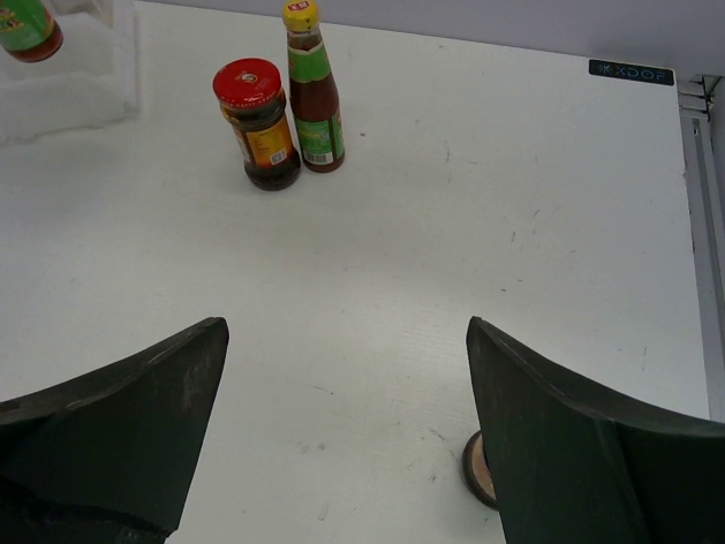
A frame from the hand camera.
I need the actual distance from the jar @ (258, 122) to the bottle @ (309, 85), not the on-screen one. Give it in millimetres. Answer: 62 millimetres
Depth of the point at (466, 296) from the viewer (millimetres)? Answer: 461 millimetres
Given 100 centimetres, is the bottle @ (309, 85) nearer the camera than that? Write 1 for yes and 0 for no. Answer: 1
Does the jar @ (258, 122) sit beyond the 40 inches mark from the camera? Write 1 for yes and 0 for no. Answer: 0
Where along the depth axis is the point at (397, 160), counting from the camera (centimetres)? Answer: 55.4 centimetres
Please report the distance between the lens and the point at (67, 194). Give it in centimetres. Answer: 55.2 centimetres
